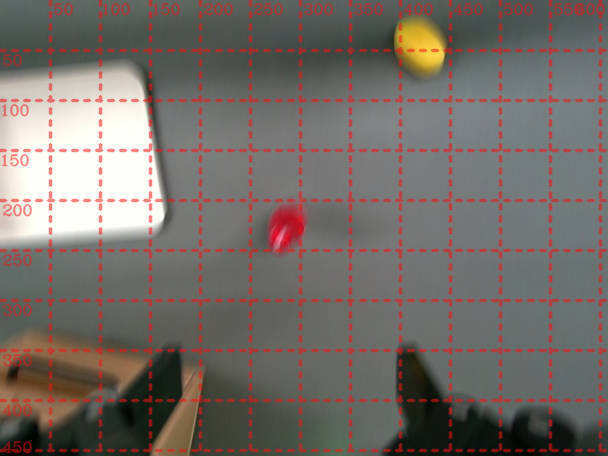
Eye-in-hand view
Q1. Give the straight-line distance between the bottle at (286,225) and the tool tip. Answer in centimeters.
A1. 31.3 centimeters

